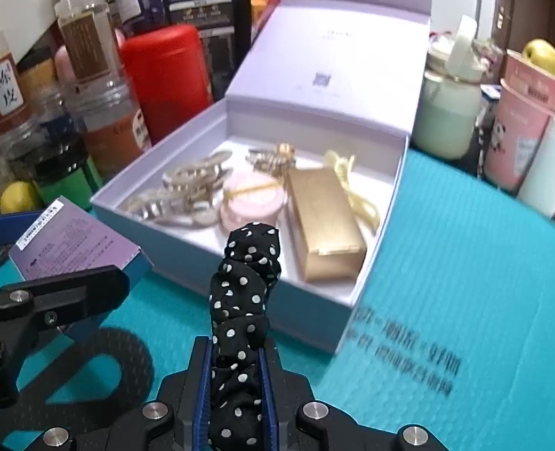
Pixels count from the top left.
> what is distance of point [274, 413] to the camera
(a) 34 millimeters
(b) 8 millimeters
(c) 16 millimeters
(d) 72 millimeters
d
> Would you say point [429, 146] is behind point [65, 124], depth-wise, from the camera's view?
(a) No
(b) Yes
b
> Along the viewing direction, how far away is point [50, 252]?
(a) 137 millimeters
(b) 69 millimeters
a
> Estimate how far from the lens point [145, 377] is.
(a) 191 millimeters
(b) 29 millimeters
(c) 102 millimeters
(d) 54 millimeters
a
> How far back from the lens is point [276, 106]?
(a) 138 millimeters
(b) 583 millimeters
(c) 223 millimeters
(d) 360 millimeters
d
> I need to know: is point [152, 150] over 200 millimeters from the camera?
(a) Yes
(b) No
a
